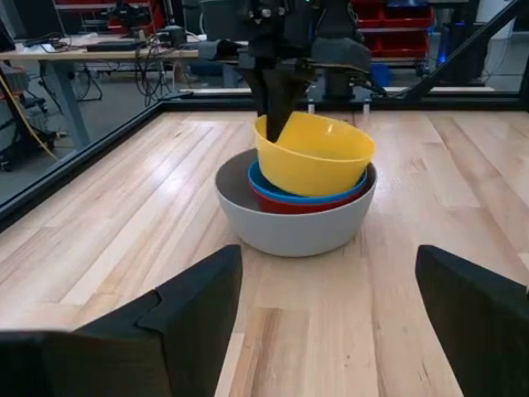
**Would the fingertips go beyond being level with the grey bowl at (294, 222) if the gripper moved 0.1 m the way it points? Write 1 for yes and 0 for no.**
0

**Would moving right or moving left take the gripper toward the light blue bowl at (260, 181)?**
left

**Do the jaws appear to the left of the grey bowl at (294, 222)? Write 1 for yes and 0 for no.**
0

